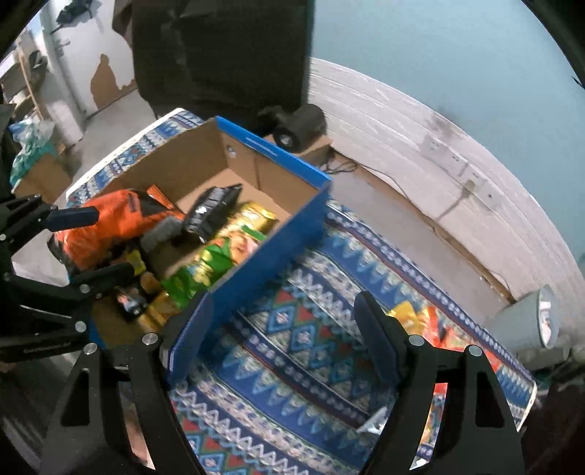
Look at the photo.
**Question:** checking depth order, the orange bag seen at (109, 219) or the blue patterned cloth seen at (300, 339) nearer the camera?
**Answer:** The orange bag

**Question:** Farther one, the green bag seen at (216, 255) or the black bag seen at (212, 208)?
**Answer:** The black bag

**Question:** For this image, determine the depth of the blue-edged cardboard box seen at (270, 145). A rough figure will do.
**Answer:** 0.27 metres

